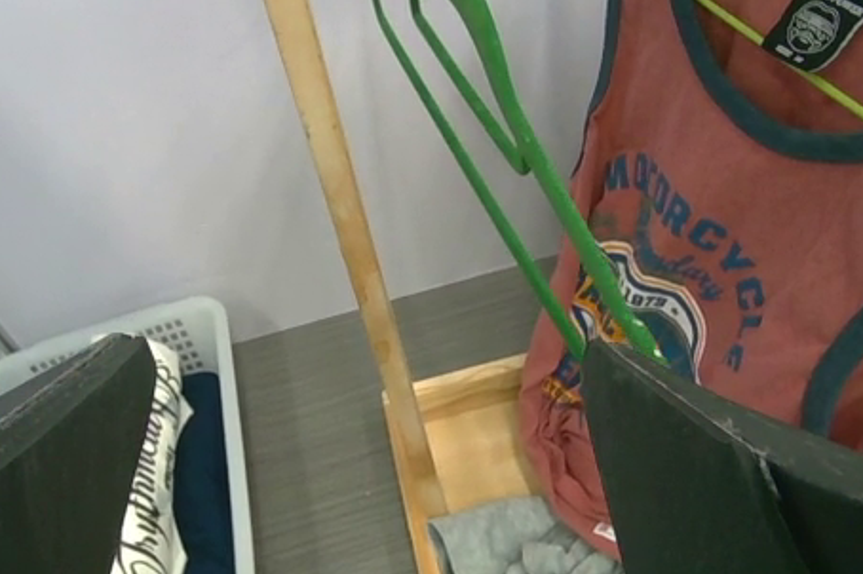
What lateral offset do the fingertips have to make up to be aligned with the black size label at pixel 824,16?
From here, 8.8 in to the right.
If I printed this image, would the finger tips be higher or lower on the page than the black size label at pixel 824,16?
The finger tips are lower in the image.
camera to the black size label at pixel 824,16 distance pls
The black size label at pixel 824,16 sits about 14.4 in away.
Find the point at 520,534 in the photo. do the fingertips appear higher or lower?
In the photo, the fingertips appear higher than the point at 520,534.
